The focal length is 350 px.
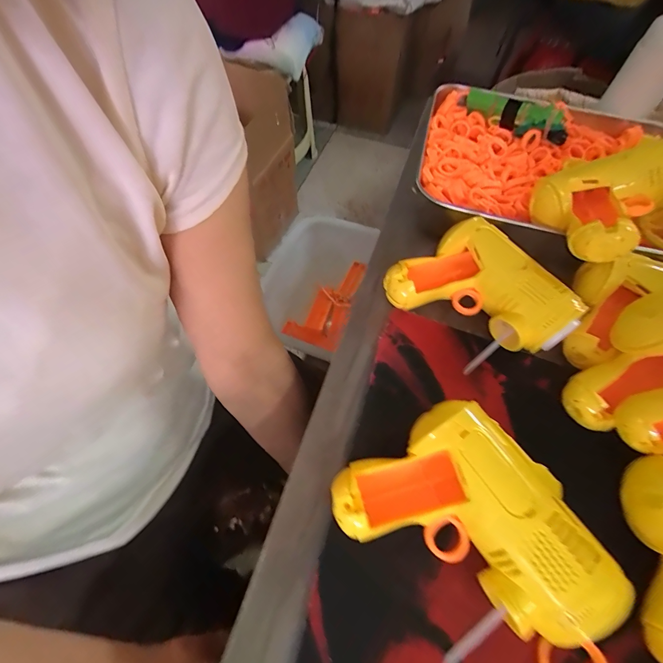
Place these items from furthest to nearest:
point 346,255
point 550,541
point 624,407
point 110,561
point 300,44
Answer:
point 300,44, point 346,255, point 110,561, point 624,407, point 550,541

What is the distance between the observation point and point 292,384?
33.7 centimetres

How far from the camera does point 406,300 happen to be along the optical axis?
0.313m

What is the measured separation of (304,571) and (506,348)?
0.232 meters

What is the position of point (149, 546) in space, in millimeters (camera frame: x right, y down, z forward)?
(-189, 224, 365)

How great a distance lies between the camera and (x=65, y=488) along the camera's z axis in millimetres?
254

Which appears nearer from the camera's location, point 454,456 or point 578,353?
point 454,456

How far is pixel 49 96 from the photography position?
0.447ft

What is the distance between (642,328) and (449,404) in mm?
158

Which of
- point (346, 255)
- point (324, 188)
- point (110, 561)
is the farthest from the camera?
point (324, 188)

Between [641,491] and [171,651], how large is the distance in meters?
0.351

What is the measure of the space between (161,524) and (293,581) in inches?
9.25

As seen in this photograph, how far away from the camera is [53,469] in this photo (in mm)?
234

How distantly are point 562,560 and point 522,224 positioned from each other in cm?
26.4

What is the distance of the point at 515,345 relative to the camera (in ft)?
0.969

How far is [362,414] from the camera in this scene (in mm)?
274

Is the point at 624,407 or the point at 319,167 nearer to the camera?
the point at 624,407

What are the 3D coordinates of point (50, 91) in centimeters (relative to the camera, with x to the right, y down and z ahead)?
(-10.8, -9.2, 13.6)

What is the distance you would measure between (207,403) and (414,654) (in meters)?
0.273

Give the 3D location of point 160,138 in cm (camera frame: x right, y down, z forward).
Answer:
(-8.2, -9.2, 16.8)

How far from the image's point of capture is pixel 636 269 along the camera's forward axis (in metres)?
0.306

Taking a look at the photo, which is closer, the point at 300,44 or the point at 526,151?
the point at 526,151

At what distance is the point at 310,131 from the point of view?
1.634 meters
